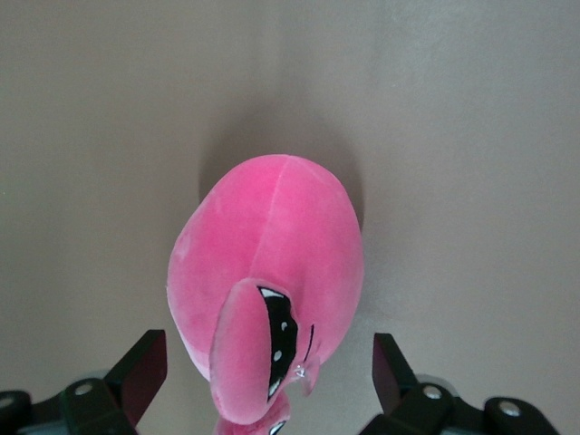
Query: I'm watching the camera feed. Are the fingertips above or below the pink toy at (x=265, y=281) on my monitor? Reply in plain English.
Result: In the image, the fingertips are below the pink toy at (x=265, y=281).
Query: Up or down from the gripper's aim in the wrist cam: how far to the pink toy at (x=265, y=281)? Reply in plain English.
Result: Viewed through the wrist-mounted camera, the pink toy at (x=265, y=281) is displaced vertically from the gripper's boresight by 3.4 cm up.
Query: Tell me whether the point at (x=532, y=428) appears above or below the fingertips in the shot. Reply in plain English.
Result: In the shot, the point at (x=532, y=428) is below the fingertips.
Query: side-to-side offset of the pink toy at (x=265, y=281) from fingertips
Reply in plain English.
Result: Compared with the fingertips, the pink toy at (x=265, y=281) sits off to the side by 0.3 cm left.
